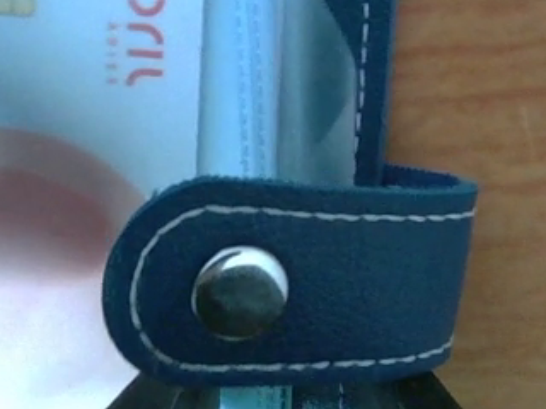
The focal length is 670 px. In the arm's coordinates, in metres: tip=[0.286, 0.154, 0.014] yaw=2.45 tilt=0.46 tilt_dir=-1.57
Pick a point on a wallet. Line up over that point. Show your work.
Wallet: at (367, 236)
Where the gripper would land: (296, 356)
Offset right in the picture ≈ 0.014 m
Offset up in the picture ≈ 0.025 m
Picture right, in the arm's axes = (cos(yaw), sin(yaw)) = (cos(2.45), sin(2.45)) = (-0.770, 0.638)
Picture up, in the arm's axes = (-sin(yaw), cos(yaw)) = (-0.638, -0.770)
Move = offset right × picture right + offset up × picture up = 0.014 × (-0.770, 0.638) + 0.025 × (-0.638, -0.770) = (-0.027, -0.010) m
Target = tip + move = (0.286, 0.154) + (-0.027, -0.010) = (0.259, 0.144) m
Distance to move = √((-0.027)² + (-0.010)²) = 0.029 m
Already lined up (within 0.02 m)? 0.029 ≥ 0.02, so no
